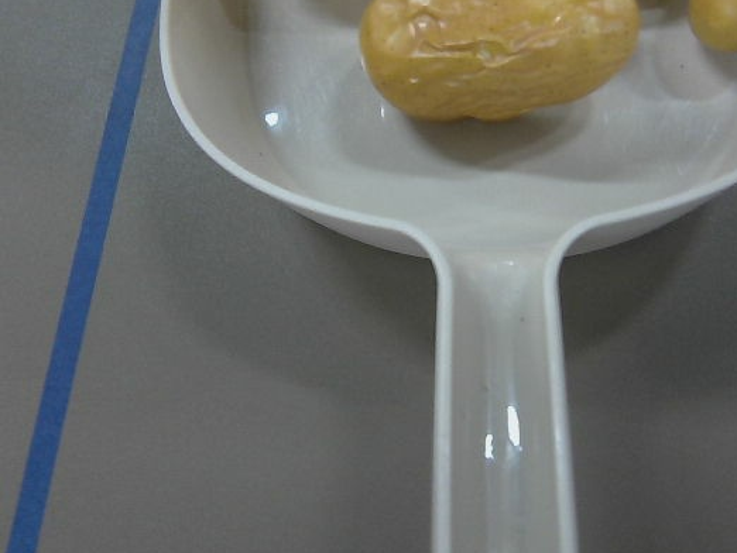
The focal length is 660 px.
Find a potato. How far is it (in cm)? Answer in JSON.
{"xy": [497, 23], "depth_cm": 19.8}
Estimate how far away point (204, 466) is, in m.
0.217
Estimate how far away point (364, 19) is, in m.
0.211
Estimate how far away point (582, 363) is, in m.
0.222
